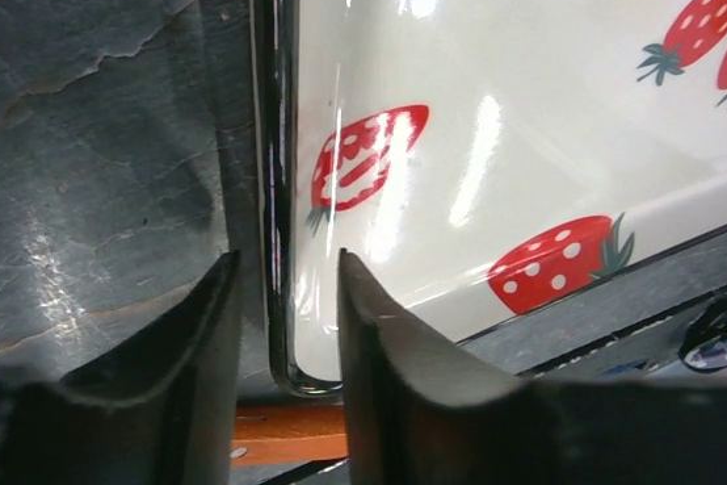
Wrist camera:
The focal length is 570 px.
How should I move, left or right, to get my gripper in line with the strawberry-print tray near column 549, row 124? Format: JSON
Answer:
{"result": "right"}
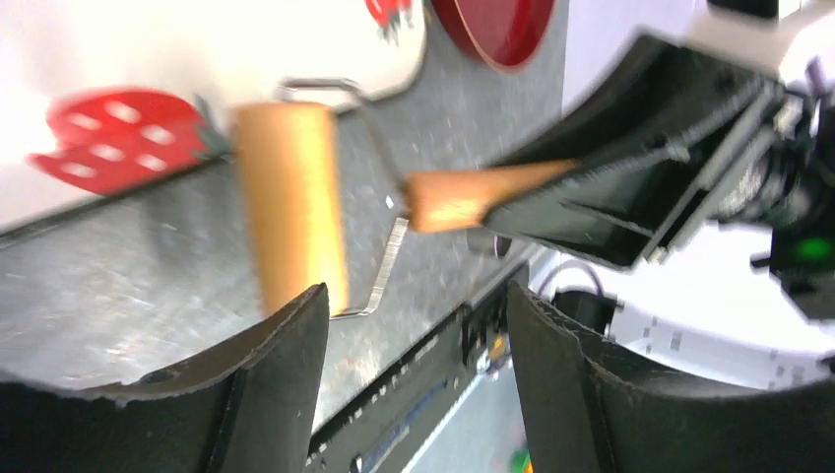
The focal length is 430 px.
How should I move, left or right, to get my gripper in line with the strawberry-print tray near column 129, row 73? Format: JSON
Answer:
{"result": "left"}
